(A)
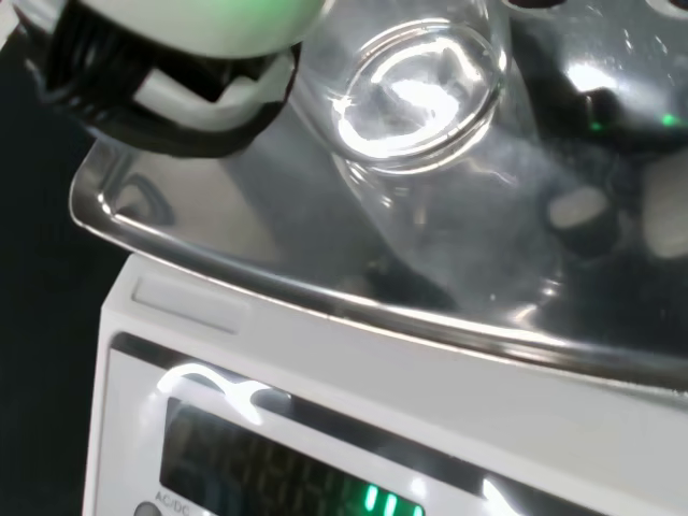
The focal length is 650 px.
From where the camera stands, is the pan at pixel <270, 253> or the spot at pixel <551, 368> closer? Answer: Pretty sure it's the spot at pixel <551, 368>.
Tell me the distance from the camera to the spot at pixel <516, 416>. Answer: Close to 130 mm.
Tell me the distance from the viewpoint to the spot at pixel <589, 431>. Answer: Close to 124 mm.
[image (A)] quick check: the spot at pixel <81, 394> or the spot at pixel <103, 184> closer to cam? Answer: Pretty sure it's the spot at pixel <103, 184>.
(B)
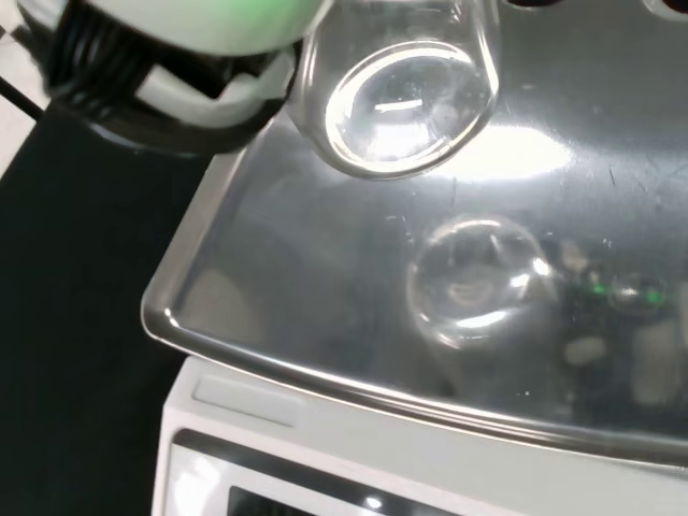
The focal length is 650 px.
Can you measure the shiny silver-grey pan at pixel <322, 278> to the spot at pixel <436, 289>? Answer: About 35 mm apart.
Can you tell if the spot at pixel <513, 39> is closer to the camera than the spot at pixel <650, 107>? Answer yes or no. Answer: no
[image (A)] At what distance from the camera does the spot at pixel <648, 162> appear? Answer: It's roughly 127 mm from the lens.
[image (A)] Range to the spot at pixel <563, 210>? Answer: Its depth is about 129 mm.
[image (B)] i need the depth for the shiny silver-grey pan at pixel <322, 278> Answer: Close to 195 mm.
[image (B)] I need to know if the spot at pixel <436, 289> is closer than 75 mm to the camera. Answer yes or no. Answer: no
